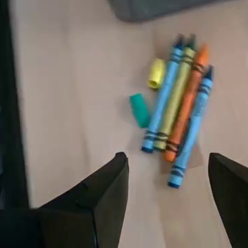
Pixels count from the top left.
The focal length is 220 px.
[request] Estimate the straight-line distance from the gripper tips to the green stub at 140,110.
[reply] 6.4 cm
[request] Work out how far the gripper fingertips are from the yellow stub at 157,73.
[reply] 7.9 cm
